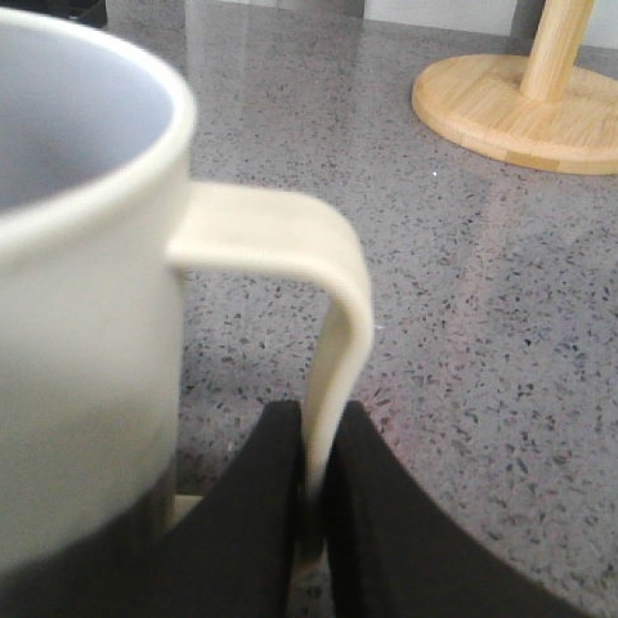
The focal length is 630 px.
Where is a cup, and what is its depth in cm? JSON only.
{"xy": [56, 215], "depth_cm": 6.2}
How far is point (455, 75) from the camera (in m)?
0.352
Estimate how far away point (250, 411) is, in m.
0.167
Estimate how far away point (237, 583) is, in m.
0.061
